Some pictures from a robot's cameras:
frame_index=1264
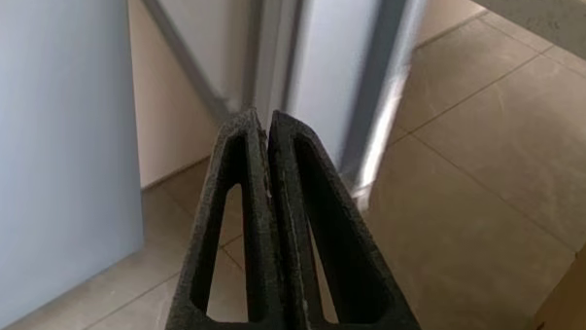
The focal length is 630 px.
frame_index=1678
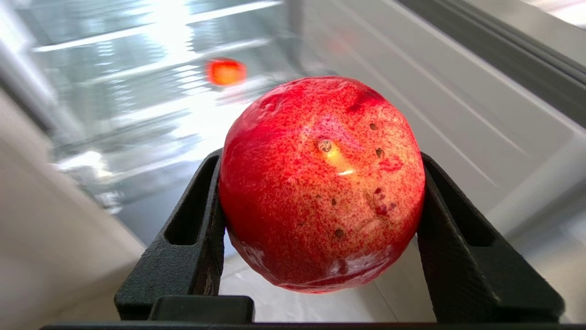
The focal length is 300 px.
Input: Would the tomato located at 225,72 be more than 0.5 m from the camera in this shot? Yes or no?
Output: Yes
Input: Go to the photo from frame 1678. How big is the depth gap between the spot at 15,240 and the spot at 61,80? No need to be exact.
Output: Approximately 0.2 m
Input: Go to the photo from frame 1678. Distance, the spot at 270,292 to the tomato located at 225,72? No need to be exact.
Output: Approximately 0.9 m
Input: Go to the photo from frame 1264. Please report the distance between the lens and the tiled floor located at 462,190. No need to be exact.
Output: Approximately 1.6 m
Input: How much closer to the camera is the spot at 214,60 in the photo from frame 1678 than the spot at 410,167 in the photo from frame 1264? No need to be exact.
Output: 0.9 m
